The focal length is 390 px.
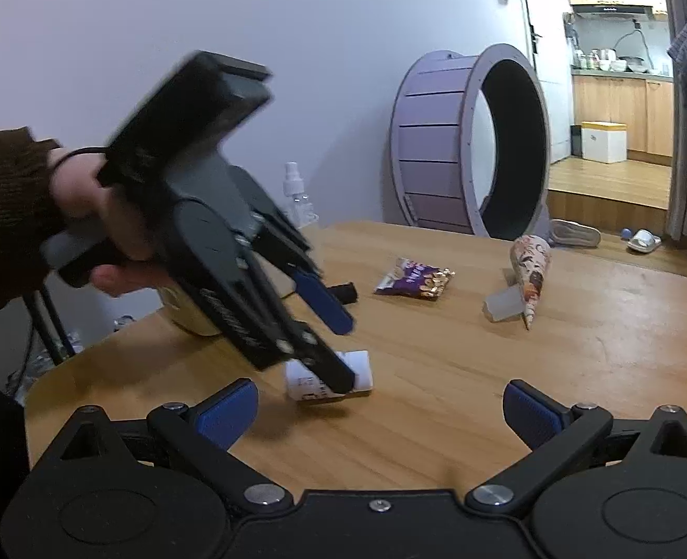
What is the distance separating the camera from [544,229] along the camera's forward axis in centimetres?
162.2

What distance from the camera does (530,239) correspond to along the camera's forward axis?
371 mm

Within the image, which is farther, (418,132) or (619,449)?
(418,132)

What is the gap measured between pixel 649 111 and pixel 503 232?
7.676 ft

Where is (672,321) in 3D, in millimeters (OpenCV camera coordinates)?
(301, 37, 263)

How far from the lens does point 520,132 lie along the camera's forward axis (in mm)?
1568

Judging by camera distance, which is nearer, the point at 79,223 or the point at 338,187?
the point at 79,223

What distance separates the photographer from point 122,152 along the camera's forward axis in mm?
160

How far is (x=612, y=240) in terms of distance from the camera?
160.1cm

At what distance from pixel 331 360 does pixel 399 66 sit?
4.681ft

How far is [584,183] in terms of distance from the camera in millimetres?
1990

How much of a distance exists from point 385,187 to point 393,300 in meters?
1.107

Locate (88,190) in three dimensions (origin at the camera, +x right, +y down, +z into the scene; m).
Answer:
(-0.151, -0.052, 0.189)

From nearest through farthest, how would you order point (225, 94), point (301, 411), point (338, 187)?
1. point (225, 94)
2. point (301, 411)
3. point (338, 187)

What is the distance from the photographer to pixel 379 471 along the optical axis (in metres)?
0.210

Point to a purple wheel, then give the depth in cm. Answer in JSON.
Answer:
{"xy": [469, 139], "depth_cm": 105.1}

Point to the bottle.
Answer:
(306,384)

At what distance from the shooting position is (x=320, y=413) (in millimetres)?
266

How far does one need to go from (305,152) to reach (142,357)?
93.0cm
